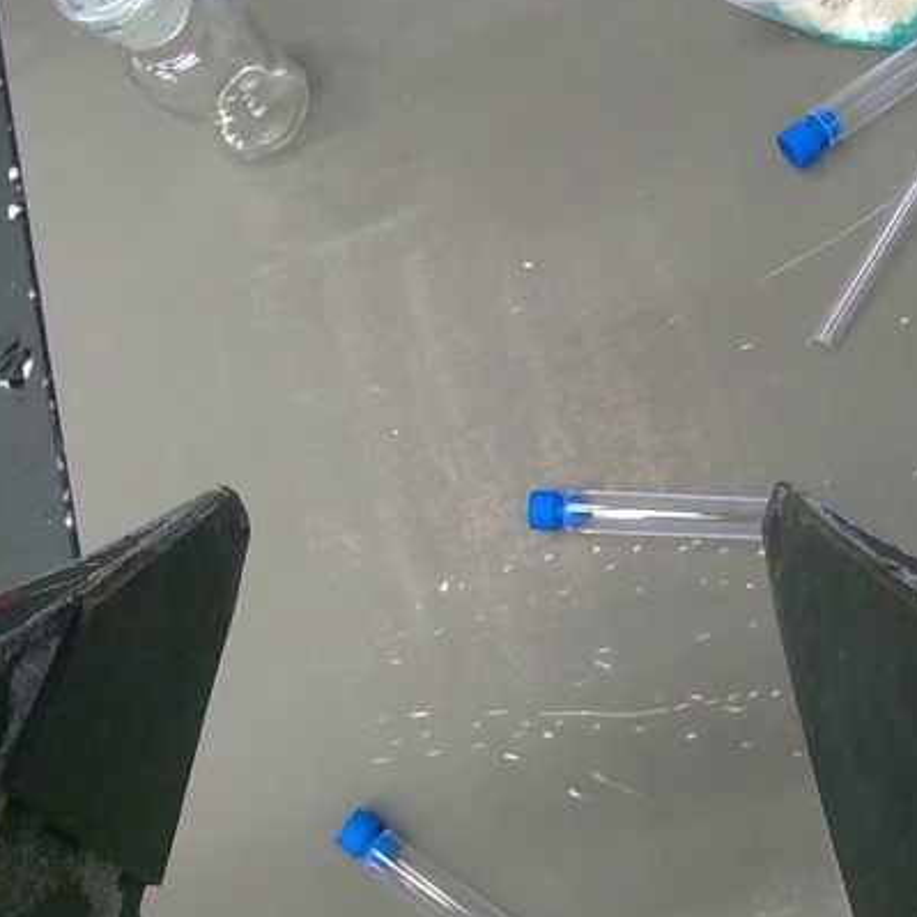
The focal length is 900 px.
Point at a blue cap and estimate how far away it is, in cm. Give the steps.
Location: (814, 134)
Edge pixels: (786, 159), (832, 113)
Apparent span = √((832 − 786)² + (159 − 113)²) = 65 px
Physical span ≈ 2.0 cm
Distance = focal length × physical span ÷ apparent span = 900 × 2.0 ÷ 65 = 27.7 cm
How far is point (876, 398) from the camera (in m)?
0.274
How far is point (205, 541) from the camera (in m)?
0.132
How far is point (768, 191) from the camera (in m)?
0.293
